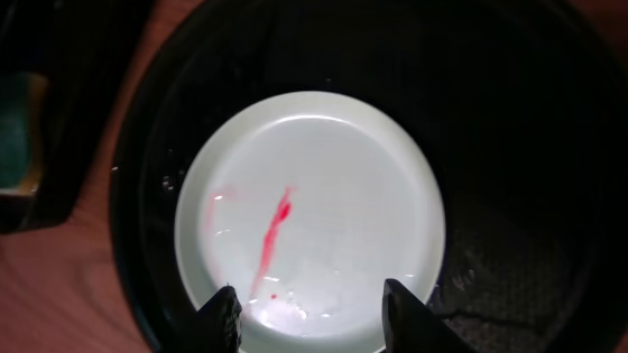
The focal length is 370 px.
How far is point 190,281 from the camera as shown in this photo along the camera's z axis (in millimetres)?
262

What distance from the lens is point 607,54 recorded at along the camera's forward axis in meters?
0.22

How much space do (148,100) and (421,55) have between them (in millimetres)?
221

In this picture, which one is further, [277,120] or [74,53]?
[74,53]

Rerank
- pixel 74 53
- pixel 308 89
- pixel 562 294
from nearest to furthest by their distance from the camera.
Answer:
pixel 562 294, pixel 308 89, pixel 74 53

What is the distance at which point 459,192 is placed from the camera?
236mm

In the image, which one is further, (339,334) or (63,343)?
(63,343)

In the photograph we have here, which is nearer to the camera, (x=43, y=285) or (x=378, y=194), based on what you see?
(x=378, y=194)

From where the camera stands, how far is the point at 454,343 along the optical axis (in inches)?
2.47

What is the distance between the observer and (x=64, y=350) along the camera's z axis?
300 millimetres

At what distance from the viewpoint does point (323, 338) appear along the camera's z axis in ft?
0.79

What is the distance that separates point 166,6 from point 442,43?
24.4 centimetres

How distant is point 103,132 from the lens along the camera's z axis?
1.052 feet

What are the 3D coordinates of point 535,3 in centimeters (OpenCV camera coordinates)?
(14.1, -11.0, 23.5)

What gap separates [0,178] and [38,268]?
0.09m

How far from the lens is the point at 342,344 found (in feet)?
0.78

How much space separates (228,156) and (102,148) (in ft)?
0.43

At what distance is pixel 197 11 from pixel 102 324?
10.76 inches

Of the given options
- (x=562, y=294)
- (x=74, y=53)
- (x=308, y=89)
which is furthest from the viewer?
(x=74, y=53)

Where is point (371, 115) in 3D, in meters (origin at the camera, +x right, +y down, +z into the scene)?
(0.040, -0.042, 0.253)

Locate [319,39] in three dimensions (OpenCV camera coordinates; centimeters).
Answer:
(0.4, -10.4, 27.7)

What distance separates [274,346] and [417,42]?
0.766 feet

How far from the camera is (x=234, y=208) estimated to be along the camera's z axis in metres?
0.27
